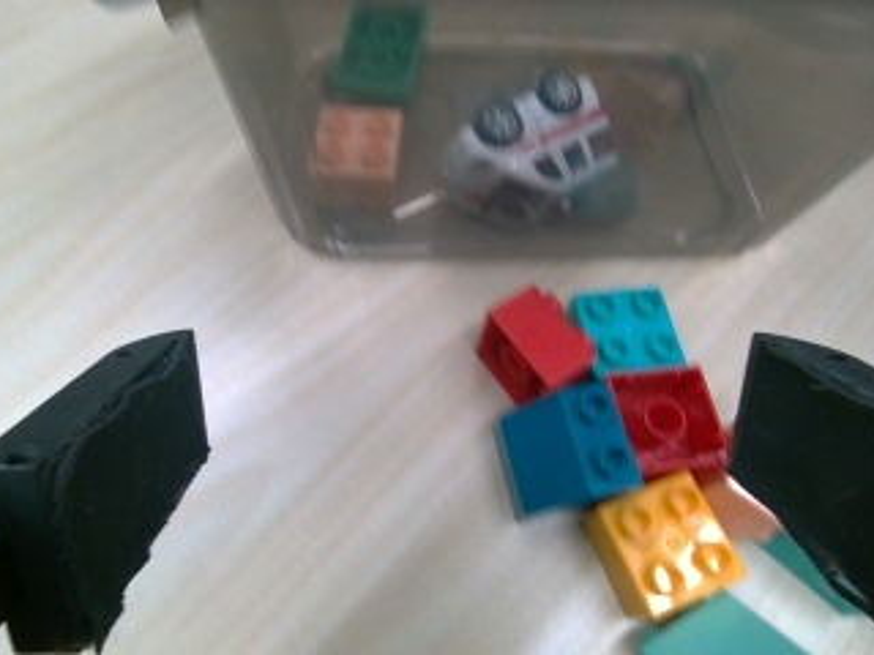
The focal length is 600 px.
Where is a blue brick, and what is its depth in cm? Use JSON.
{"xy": [569, 448], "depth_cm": 17.2}
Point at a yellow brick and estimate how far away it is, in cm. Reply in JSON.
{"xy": [662, 541], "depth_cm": 16.8}
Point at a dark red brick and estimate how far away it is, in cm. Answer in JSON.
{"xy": [667, 421], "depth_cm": 18.6}
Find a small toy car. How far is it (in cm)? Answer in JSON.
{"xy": [533, 140], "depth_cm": 16.4}
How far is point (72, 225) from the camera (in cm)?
23.4
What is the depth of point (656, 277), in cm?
23.1
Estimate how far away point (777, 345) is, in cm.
8.6
